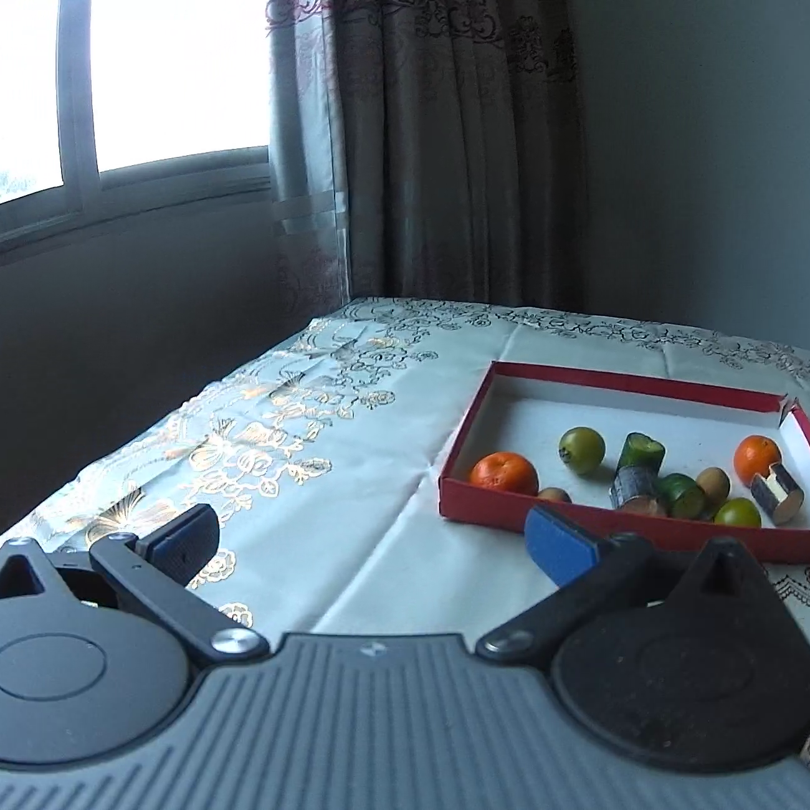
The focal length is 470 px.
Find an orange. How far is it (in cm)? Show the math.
Location: (501, 471)
Endpoints: (474, 465), (537, 476)
Span in pixels = sqrt((537 - 474)**2 + (476 - 465)**2) = 64 px
Physical span ~ 4.2 cm
Depth = focal length * physical span / span in pixels = 470 * 4.2 / 64 = 30.8 cm
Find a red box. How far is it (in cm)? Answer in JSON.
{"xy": [526, 406], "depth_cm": 41.4}
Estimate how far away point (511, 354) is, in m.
0.527
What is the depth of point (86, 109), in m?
0.585
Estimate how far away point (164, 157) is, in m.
0.708
